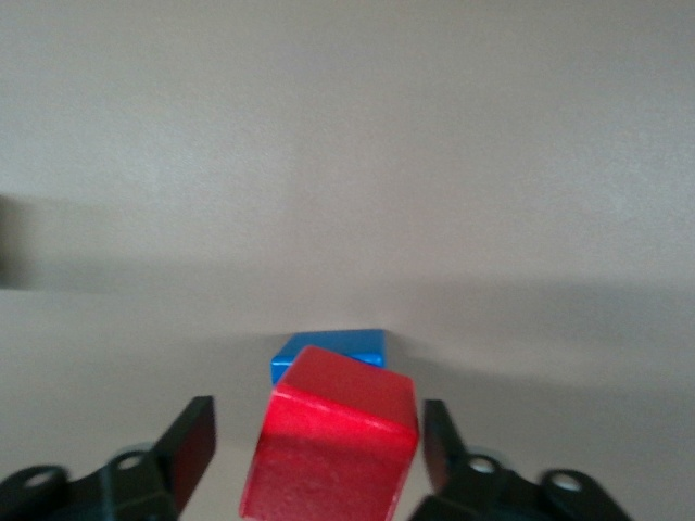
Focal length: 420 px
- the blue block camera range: 20.5 centimeters
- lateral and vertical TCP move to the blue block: right: 1.6 centimeters and up: 1.5 centimeters
